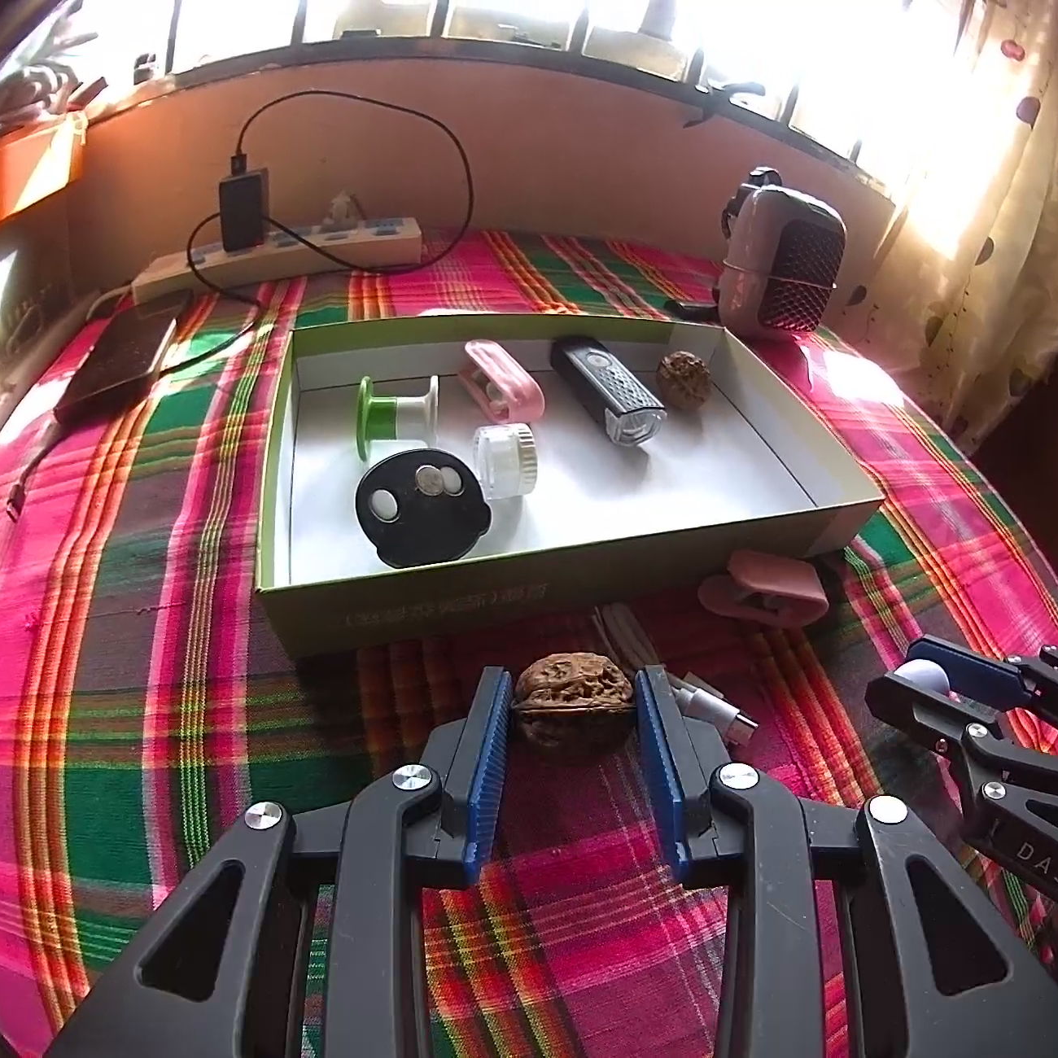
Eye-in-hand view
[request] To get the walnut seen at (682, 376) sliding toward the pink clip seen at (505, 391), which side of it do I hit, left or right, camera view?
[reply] right
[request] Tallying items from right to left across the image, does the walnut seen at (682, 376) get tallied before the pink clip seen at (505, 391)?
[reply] yes
